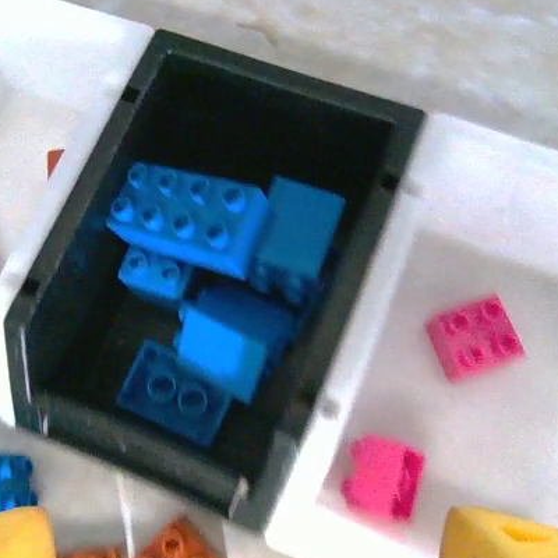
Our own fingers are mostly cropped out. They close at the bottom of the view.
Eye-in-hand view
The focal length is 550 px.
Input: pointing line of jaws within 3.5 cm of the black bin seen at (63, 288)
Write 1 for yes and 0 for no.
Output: 0
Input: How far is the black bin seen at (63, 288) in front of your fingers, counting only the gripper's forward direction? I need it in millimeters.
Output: 138 mm.
